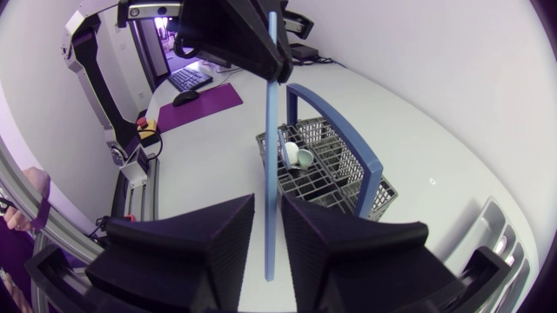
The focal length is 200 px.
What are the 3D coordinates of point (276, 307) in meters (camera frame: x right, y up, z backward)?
(0.009, -0.249, -0.231)

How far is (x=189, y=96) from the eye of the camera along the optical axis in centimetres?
77.9

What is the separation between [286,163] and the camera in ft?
0.95

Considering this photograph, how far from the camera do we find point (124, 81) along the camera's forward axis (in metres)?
2.15

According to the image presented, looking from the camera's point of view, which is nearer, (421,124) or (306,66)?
(421,124)

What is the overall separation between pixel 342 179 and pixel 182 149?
0.47 meters

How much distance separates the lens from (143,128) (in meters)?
0.57

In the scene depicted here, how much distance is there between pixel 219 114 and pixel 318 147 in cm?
45.8

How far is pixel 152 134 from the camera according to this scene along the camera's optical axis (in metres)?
0.58

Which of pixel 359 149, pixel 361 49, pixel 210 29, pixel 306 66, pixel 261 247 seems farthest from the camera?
pixel 306 66

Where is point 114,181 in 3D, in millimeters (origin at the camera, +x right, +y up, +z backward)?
(-1492, -333, -1438)

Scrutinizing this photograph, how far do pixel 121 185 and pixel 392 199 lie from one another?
2027mm

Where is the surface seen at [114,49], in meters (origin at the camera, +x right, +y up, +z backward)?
(-2.179, 1.350, -1.864)

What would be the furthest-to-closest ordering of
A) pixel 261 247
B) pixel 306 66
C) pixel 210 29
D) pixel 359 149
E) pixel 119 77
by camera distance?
pixel 119 77 > pixel 306 66 > pixel 261 247 > pixel 359 149 > pixel 210 29

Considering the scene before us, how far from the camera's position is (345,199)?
0.776 feet

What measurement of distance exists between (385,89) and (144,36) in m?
4.70

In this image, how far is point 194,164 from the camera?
1.637ft

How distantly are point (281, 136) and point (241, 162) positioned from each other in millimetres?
168

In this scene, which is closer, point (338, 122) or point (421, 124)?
point (338, 122)

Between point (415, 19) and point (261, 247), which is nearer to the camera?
point (261, 247)

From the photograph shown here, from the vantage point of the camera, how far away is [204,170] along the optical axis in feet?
1.56

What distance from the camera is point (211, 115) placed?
681 millimetres

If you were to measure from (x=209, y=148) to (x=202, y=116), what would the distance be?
0.20 meters
